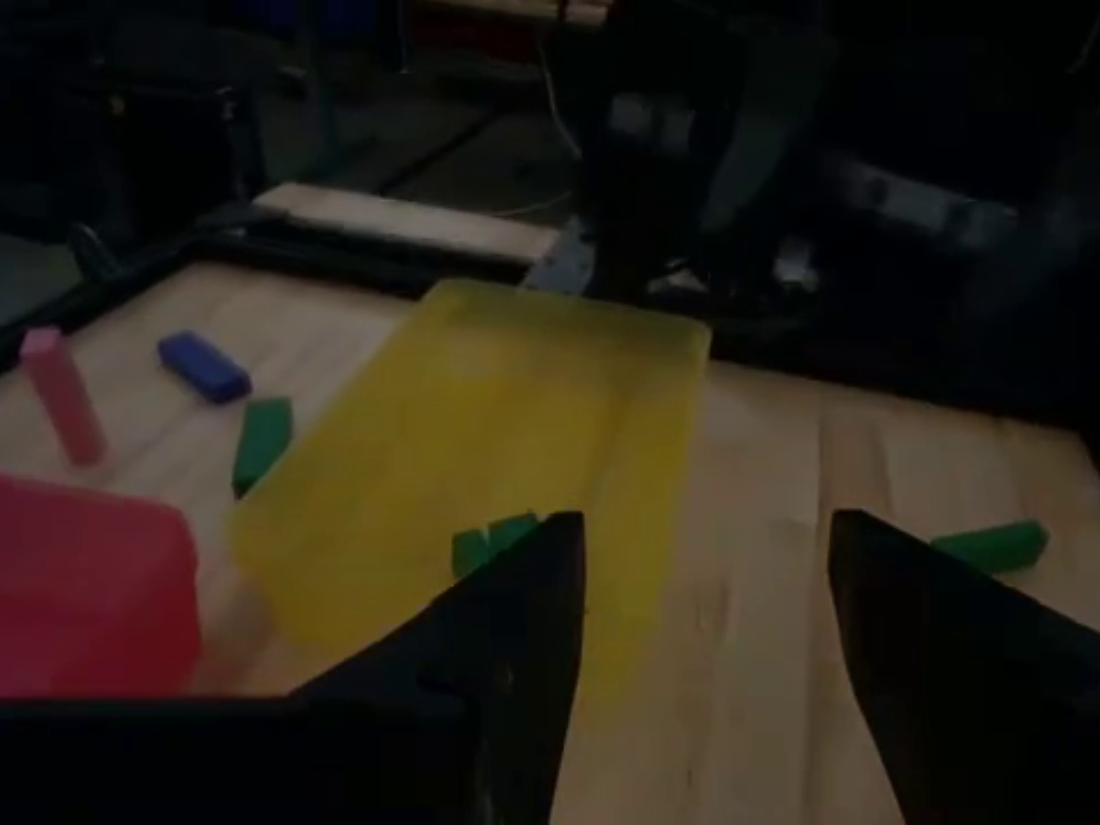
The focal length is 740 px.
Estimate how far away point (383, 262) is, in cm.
61.9
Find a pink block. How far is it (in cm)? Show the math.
Position in the image: (49, 363)
Opposite edges: (35, 331), (91, 462)
Apparent size = √((91 − 35)² + (462 − 331)²) = 142 px
Actual size ≈ 7.8 cm
Depth = focal length × actual size / apparent size = 740 × 7.8 / 142 = 40.6 cm
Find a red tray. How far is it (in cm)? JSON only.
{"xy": [49, 569], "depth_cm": 32.5}
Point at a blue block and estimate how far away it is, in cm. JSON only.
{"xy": [195, 363], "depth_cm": 48.5}
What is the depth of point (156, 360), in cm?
50.1
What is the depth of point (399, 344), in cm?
43.9
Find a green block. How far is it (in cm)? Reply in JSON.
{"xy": [266, 427], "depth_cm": 44.0}
